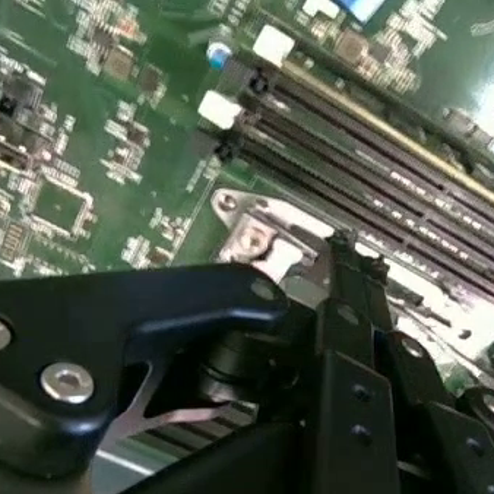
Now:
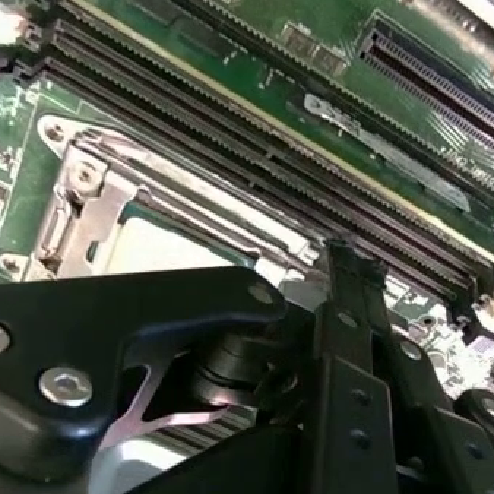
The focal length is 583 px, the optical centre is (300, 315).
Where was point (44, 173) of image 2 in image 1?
[208, 241]
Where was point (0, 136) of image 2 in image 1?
[172, 209]
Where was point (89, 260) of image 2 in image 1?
hidden
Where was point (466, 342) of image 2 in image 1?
out of view
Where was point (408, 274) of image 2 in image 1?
out of view
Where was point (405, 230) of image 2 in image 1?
out of view
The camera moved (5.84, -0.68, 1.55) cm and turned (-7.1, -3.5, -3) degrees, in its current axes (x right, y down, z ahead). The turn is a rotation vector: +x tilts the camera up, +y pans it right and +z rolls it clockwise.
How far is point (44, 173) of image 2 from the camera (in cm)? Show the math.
In image 1: (208, 241)
Lens distortion: small
Corrected for the turn = (208, 241) rotated by (7.1, 3.5, 3) degrees = (248, 163)
Parallax in x = 248 - 44 = 204 px
Pixels from centre = 248 - 300 = -52 px
Depth = (focal length × move right - pixels from centre × move ahead) / parallax = (583 × 5.84 - (-52) × 1.55) / 204 = (3404.72 - (-80.6)) / 204 = 3485.32 / 204 = 17.1 cm
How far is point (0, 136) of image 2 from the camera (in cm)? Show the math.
In image 1: (172, 209)
Lens distortion: small
Corrected for the turn = (172, 209) rotated by (7.1, 3.5, 3) degrees = (213, 128)
Parallax in x = 213 - 0 = 213 px
Pixels from centre = 213 - 300 = -87 px
Depth = (focal length × move right - pixels from centre × move ahead) / parallax = (583 × 5.84 - (-87) × 1.55) / 213 = (3404.72 - (-134.85)) / 213 = 3539.57 / 213 = 16.6 cm
